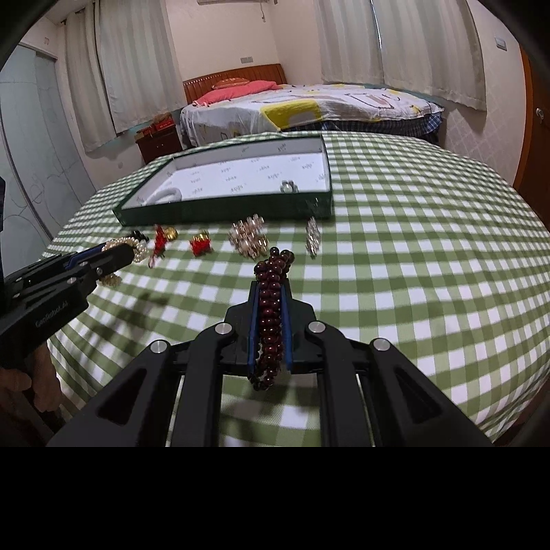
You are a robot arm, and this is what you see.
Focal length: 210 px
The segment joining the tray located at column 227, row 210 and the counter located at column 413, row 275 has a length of 20.2 cm.
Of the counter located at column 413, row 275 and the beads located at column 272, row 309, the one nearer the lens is the beads.
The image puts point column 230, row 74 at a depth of 205.0 cm.
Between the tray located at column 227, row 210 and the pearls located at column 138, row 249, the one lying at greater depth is the tray.
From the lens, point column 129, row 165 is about 209.1 cm away.
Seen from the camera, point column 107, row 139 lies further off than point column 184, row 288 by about 151.1 cm.
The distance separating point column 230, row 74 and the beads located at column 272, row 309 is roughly 288.9 cm.
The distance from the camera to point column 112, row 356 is 12.8 cm.
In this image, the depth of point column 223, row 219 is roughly 24.7 cm.
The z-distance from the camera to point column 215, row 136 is 107.7 cm.
